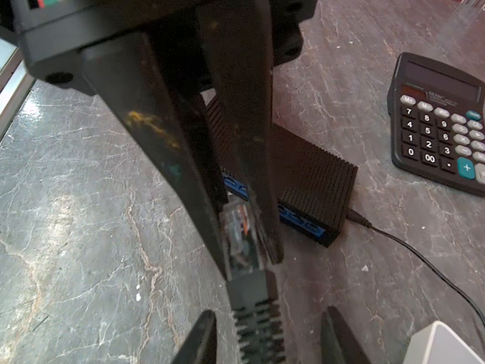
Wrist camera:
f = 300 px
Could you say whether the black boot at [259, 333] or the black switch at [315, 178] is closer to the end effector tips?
The answer is the black boot.

